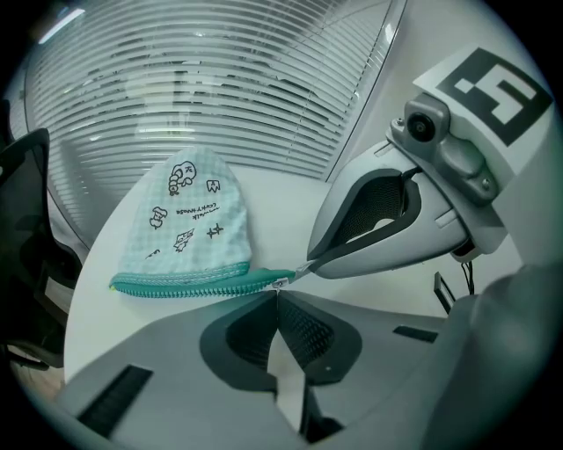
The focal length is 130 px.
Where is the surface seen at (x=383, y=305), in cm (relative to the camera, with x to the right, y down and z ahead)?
(15.7, 12.3, 15.4)

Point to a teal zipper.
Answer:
(185, 288)

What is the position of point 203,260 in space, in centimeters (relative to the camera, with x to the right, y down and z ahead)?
(-6.1, 2.8, 9.4)

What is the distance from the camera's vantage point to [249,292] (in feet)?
0.297

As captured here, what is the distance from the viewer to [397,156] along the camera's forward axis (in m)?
0.068

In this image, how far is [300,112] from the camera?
0.924ft

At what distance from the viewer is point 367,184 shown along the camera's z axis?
0.268 ft

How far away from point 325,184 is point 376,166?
1.142ft

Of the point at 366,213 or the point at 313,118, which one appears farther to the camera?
the point at 313,118

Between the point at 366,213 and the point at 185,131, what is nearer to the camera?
the point at 366,213

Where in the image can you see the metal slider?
[279,283]

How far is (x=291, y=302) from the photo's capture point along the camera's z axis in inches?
3.41

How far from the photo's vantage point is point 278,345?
10.4 centimetres

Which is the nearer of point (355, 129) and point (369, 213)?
point (369, 213)

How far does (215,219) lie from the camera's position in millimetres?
130

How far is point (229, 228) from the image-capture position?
0.126m

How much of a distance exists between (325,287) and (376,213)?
0.109 m

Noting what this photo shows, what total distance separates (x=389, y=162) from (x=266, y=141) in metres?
0.325
